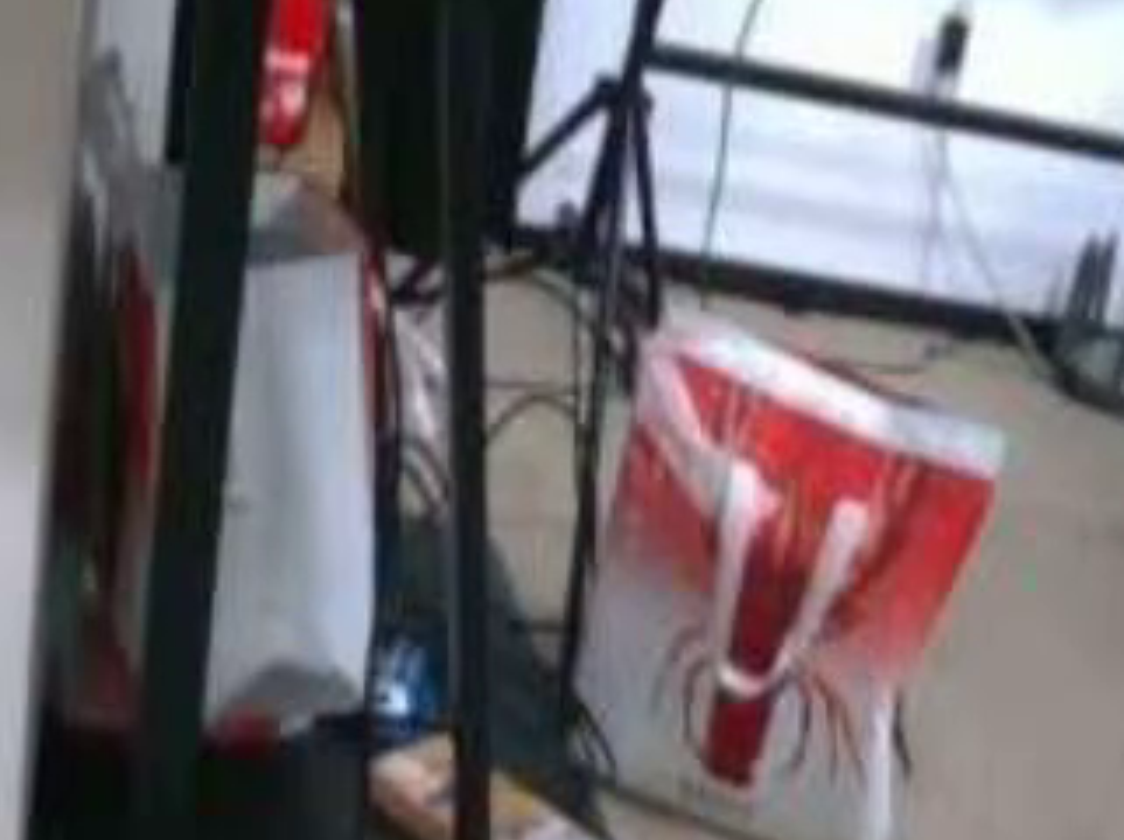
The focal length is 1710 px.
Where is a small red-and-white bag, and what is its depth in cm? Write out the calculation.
Pixel: (803, 509)
Endpoints: (600, 549), (930, 640)
Apparent span = sqrt((930 - 600)**2 + (640 - 549)**2) = 342 px
Real span ~ 26.9 cm
Distance = focal length * real span / apparent span = 1710 * 26.9 / 342 = 134.5 cm
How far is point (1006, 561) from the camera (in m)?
2.18
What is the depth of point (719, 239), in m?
3.04
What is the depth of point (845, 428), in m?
1.36
